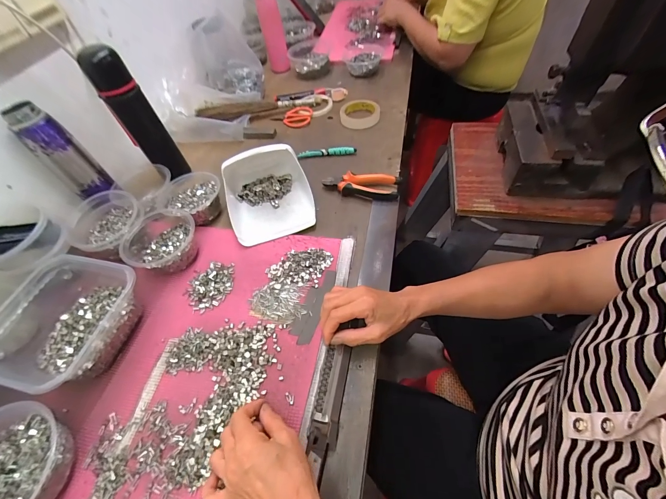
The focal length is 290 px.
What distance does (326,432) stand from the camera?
33.4cm

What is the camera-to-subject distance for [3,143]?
479 mm

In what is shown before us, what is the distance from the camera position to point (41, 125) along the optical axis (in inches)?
18.61

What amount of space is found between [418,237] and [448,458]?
30.95 inches

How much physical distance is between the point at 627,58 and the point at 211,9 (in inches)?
46.33

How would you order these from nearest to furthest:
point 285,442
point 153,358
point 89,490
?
1. point 285,442
2. point 89,490
3. point 153,358

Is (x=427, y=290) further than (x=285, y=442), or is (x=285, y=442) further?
(x=427, y=290)

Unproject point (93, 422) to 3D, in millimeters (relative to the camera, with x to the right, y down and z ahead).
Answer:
(-307, 221, 372)

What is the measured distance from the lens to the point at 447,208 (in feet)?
3.113

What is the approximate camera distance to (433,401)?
56.0cm

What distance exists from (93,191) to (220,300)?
1.179ft

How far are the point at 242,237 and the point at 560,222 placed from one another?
1.930ft

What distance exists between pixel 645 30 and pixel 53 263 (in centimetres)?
87.8

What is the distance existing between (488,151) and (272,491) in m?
0.722

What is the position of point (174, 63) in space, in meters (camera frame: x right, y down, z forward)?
(-0.448, -0.523, 0.818)

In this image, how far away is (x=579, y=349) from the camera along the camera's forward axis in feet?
0.972

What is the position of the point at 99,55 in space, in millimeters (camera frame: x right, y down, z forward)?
(-371, -308, 460)

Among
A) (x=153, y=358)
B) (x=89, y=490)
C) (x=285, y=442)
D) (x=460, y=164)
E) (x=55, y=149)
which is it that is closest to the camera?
(x=285, y=442)

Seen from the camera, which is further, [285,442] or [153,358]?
[153,358]

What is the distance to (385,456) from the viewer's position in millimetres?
494

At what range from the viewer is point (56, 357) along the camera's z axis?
1.364ft

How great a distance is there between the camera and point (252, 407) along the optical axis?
13.54 inches
